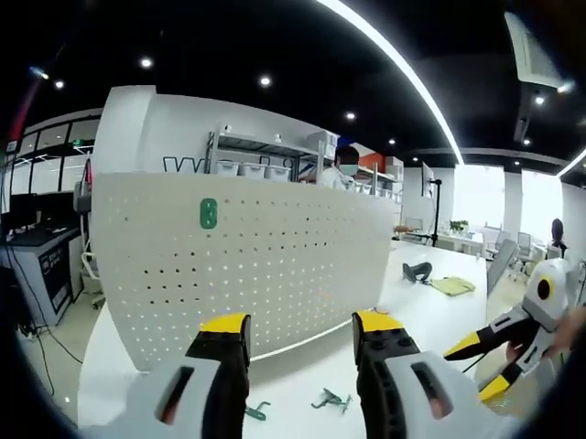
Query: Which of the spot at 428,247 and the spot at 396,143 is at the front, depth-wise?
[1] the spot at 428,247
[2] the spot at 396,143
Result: 1
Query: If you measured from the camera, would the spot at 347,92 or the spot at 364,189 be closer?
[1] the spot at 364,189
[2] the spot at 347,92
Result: 2
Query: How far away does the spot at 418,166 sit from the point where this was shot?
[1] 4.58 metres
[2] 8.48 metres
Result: 1
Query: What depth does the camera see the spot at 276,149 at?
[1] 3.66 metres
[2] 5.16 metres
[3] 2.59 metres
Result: 3
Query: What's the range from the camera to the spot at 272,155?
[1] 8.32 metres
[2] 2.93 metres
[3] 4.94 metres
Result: 2
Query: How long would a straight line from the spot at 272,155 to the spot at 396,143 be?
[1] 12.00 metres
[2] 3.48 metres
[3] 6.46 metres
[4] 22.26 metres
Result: 2
